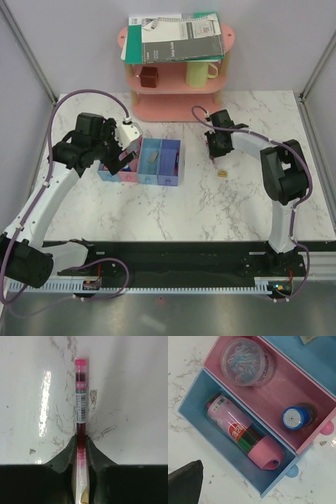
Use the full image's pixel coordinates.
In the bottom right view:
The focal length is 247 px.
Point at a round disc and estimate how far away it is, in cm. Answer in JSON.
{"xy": [247, 362], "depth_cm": 30.6}
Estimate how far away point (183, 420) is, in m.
0.423
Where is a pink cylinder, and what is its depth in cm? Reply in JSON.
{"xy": [243, 434], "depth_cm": 33.5}
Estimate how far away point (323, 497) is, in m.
0.359
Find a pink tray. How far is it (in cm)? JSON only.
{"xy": [276, 387], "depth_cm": 35.4}
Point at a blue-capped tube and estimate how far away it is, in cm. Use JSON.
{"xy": [296, 417], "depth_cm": 28.4}
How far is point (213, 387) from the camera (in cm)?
34.7
